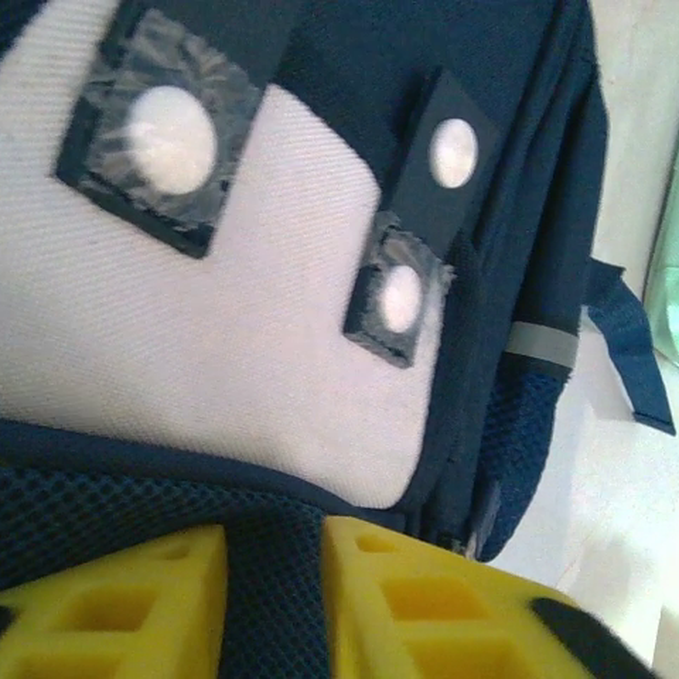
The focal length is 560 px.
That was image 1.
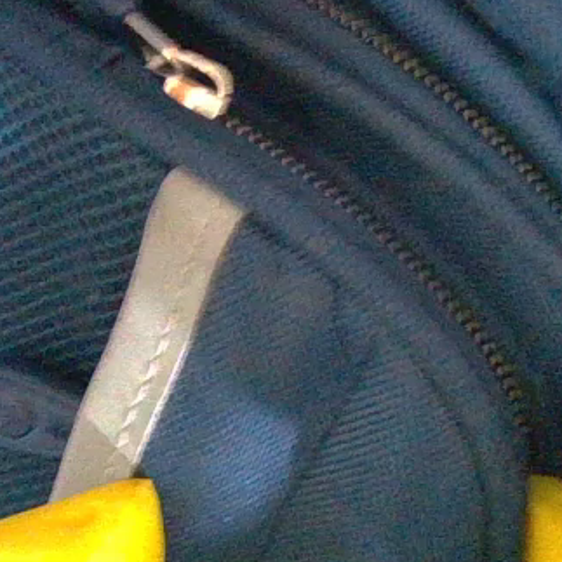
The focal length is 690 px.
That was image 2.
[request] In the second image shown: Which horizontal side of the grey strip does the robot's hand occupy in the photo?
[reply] right
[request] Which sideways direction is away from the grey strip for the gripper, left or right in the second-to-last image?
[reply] left
